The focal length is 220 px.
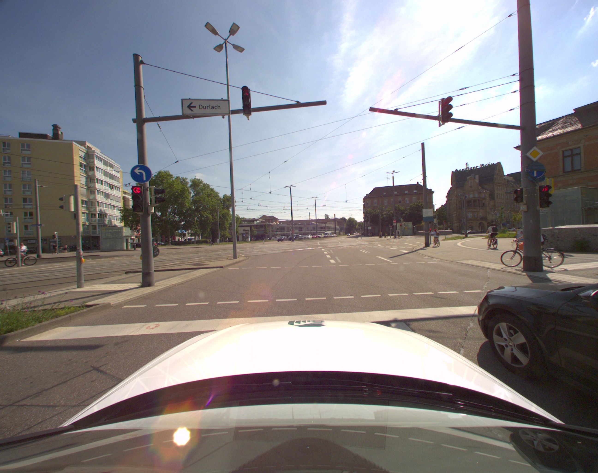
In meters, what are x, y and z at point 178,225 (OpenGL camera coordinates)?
(-35.46, 2.75, -63.77)

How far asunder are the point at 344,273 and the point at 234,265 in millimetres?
6301

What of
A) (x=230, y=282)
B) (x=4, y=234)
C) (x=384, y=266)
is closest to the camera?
(x=230, y=282)

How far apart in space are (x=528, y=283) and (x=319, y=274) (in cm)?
692

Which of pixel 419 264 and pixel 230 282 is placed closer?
pixel 230 282

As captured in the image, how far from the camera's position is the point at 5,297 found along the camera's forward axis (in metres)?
6.92

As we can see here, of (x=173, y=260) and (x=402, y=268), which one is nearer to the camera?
(x=402, y=268)

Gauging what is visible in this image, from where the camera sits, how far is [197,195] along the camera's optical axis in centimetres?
6579

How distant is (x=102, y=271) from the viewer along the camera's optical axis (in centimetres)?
1205

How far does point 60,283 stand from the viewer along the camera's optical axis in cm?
877

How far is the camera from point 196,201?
63.4 meters

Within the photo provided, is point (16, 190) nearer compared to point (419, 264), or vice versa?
point (419, 264)

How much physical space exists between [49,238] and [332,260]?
62.7 m

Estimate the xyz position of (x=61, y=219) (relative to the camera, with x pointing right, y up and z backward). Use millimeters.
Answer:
(-50028, 3295, -46290)

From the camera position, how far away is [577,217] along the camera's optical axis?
17.3 m

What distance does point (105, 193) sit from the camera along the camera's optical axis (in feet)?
183

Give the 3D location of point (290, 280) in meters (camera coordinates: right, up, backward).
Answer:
(-0.44, -1.55, -7.73)

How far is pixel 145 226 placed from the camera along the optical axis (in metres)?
53.9

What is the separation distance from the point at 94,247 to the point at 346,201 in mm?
55895

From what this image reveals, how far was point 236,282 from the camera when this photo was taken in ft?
24.6

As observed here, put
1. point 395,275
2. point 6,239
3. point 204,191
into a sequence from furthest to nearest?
point 204,191
point 6,239
point 395,275

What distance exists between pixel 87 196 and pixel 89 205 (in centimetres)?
217

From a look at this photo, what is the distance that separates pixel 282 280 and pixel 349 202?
2369 cm
